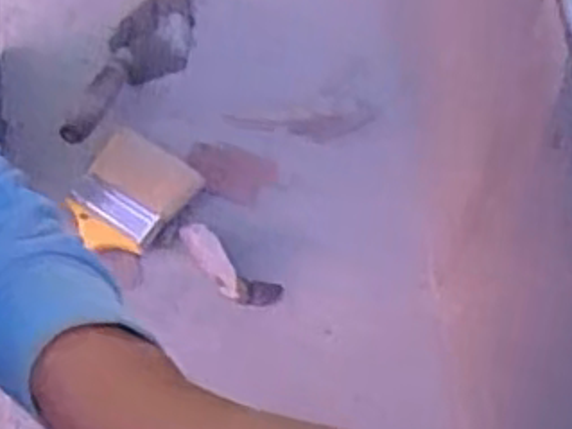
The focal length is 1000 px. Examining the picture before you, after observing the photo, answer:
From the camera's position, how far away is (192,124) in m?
1.026

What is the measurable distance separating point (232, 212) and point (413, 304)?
19.7 centimetres

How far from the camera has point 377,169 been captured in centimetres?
97.6

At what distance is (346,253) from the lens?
0.965 meters

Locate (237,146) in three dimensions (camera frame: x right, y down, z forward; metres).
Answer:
(-0.049, -0.068, 1.008)

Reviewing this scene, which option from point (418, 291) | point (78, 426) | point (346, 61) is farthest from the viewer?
point (346, 61)

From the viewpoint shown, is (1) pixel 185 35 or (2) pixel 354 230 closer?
(2) pixel 354 230

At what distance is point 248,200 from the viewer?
0.981 meters

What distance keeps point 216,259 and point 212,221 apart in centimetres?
4.8

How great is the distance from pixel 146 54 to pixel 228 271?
10.79 inches

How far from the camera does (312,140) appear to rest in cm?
100.3

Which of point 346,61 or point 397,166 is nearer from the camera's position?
point 397,166

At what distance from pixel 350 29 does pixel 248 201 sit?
219mm

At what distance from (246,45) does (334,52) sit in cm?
9.9

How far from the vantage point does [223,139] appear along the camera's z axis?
1.017 meters

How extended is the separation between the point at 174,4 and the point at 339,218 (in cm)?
30.6

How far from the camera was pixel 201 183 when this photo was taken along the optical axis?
3.186 feet

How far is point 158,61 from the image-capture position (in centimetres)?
106.3

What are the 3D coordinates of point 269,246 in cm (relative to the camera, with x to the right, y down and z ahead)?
(-1.6, 3.2, 97.6)

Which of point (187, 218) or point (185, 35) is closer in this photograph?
point (187, 218)

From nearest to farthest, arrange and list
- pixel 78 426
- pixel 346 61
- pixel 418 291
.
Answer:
1. pixel 78 426
2. pixel 418 291
3. pixel 346 61

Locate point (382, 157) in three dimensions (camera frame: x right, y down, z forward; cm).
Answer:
(9.3, -5.5, 97.7)

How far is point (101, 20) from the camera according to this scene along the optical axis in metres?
1.084
